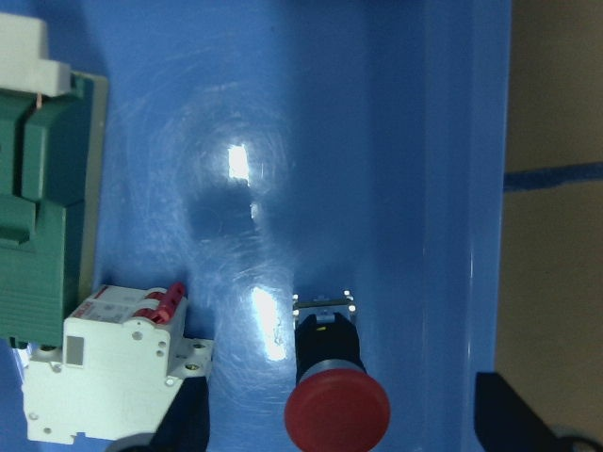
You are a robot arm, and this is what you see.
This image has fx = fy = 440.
Query: Is the spot at pixel [163, 19] nearer to the camera than the spot at pixel [225, 349], or the other way round? Use a full sentence.
Result: In the comparison between the spot at pixel [225, 349] and the spot at pixel [163, 19], the closer to the camera is the spot at pixel [163, 19].
Query: What's the depth of the spot at pixel [385, 212] in this frame (centimetres)? Use a full sentence.
Result: The z-distance from the camera to the spot at pixel [385, 212] is 21.2 centimetres.
Query: Give me the direct distance from the spot at pixel [163, 19] to the spot at pixel [385, 212]. Give it in centimetres. Use a full sentence.
Result: The distance of the spot at pixel [163, 19] from the spot at pixel [385, 212] is about 13.1 centimetres.
Query: Can you tell how far the spot at pixel [484, 247] is from the camera (centimetres)? Use a full sentence.
Result: From the lens, the spot at pixel [484, 247] is about 19.3 centimetres away.
Query: Tell me the distance from the viewpoint to the spot at pixel [136, 210]. Give it in centimetres. Use a full sentence.
Result: In this image, the depth of the spot at pixel [136, 210] is roughly 20.8 centimetres.
Query: Checking: how far is the spot at pixel [460, 419] from my camera right now (centimetres)? Use a full sentence.
Result: The spot at pixel [460, 419] is at a depth of 22.1 centimetres.
